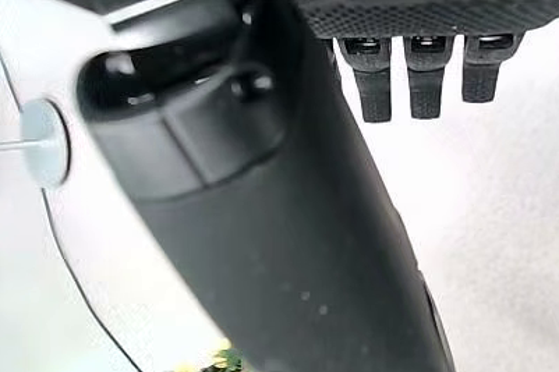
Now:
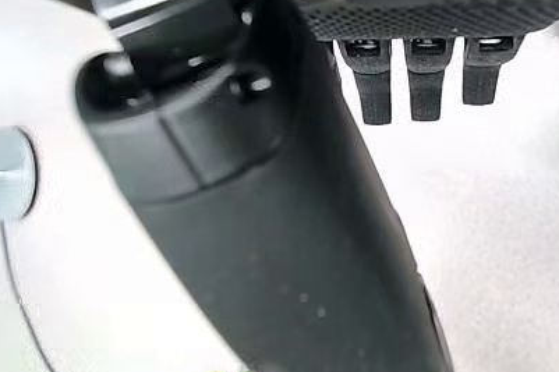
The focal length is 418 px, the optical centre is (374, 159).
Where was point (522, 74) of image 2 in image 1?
hidden
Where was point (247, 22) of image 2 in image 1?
on the gripper
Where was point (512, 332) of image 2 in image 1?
[529, 287]
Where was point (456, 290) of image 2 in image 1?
[471, 247]
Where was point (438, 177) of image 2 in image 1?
[451, 132]
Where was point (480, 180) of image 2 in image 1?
[494, 133]
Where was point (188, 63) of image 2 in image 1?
on the gripper
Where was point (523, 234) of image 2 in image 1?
[540, 189]
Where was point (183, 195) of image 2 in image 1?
on the gripper
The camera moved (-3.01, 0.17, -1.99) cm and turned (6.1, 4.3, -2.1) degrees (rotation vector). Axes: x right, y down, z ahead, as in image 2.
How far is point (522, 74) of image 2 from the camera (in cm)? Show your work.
Match in image 1: hidden, so can't triangulate
Estimated depth ≈ 55.6 cm
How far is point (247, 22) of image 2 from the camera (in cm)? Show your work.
Match in image 1: it moves with the camera, so can't triangulate
Estimated depth ≈ 5.7 cm
